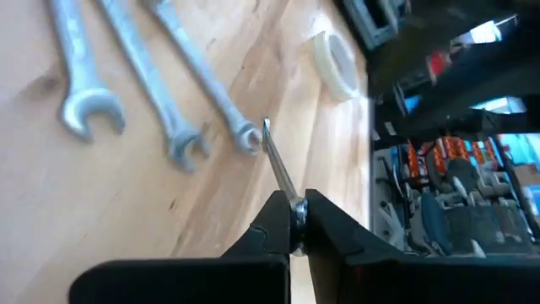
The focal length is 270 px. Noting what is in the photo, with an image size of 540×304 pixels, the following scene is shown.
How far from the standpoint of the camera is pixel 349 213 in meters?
0.299

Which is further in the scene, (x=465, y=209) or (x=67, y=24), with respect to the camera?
(x=465, y=209)

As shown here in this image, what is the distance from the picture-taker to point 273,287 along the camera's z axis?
0.036 meters

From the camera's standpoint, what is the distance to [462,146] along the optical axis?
10.582 feet

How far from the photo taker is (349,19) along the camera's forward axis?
19.78 inches

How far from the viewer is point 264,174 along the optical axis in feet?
0.671

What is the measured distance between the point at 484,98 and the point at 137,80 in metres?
0.169

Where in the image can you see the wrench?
(279, 165)

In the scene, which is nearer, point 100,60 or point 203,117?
point 100,60

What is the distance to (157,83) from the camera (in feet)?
0.490

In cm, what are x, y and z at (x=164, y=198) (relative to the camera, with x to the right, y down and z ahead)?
(-5.4, 2.2, 13.7)

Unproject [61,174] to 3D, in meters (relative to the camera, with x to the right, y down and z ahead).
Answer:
(-0.083, 0.008, 0.106)

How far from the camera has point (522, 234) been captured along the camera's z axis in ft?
7.695

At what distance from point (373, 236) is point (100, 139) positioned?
11.7cm

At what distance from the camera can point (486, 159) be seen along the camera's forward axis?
2.962 metres

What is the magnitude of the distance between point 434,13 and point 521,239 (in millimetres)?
3116

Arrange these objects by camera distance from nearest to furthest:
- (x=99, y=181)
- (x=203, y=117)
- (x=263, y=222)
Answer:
(x=263, y=222) < (x=99, y=181) < (x=203, y=117)

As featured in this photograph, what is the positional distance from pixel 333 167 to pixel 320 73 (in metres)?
0.122
